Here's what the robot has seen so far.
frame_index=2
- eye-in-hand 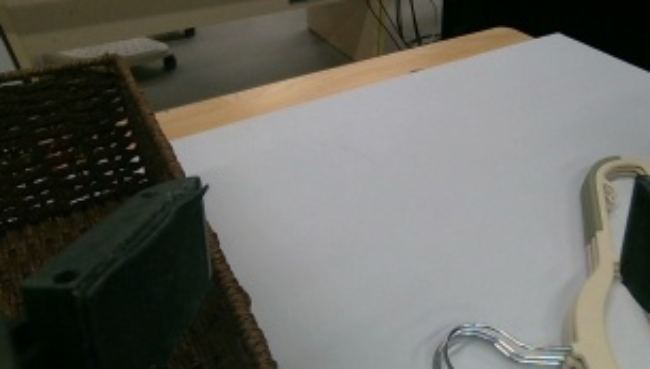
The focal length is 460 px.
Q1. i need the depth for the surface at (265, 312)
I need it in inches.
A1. 12.2 inches

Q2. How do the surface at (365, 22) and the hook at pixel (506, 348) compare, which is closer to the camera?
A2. the hook at pixel (506, 348)

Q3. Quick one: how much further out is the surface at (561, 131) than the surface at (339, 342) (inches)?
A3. 6.9 inches

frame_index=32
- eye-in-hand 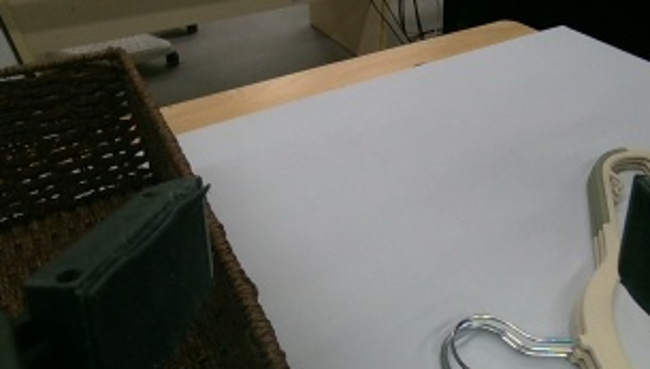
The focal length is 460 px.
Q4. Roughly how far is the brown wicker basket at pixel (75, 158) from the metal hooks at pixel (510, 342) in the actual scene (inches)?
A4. 13.2 inches

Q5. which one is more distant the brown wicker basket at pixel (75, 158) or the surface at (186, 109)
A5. the surface at (186, 109)

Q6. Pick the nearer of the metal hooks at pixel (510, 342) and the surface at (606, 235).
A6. the metal hooks at pixel (510, 342)

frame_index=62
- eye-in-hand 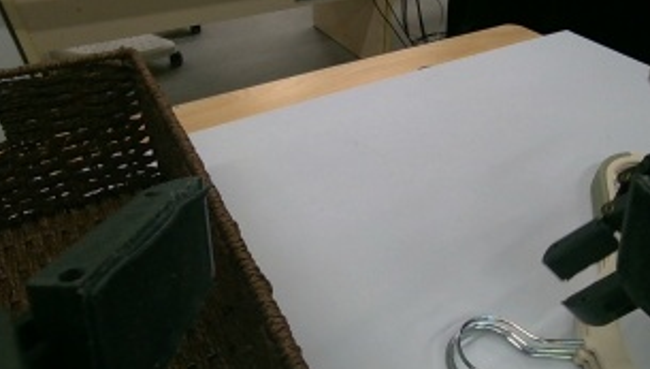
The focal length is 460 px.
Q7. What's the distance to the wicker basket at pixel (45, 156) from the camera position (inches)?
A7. 14.0 inches

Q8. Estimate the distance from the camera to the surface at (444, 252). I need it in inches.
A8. 13.4 inches

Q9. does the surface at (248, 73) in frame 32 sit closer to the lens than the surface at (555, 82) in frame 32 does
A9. no

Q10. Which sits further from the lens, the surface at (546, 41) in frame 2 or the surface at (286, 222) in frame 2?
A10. the surface at (546, 41) in frame 2

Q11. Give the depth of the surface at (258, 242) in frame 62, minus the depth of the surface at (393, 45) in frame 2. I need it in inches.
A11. -61.2 inches

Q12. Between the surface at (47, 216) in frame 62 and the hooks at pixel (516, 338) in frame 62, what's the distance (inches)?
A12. 13.8 inches

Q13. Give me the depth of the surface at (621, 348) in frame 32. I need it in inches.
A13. 10.4 inches

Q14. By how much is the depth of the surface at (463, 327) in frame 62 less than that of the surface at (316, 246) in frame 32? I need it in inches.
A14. 2.2 inches

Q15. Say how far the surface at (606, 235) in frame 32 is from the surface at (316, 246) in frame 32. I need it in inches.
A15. 8.5 inches

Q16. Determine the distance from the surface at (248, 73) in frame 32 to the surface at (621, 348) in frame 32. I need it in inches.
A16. 69.2 inches

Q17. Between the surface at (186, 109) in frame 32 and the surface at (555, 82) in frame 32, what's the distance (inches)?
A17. 17.1 inches

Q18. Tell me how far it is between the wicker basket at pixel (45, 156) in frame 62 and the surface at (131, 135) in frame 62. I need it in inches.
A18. 2.3 inches

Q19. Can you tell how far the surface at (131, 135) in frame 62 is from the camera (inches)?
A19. 14.8 inches

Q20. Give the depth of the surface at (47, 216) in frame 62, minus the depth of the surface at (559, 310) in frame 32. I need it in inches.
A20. 3.1 inches

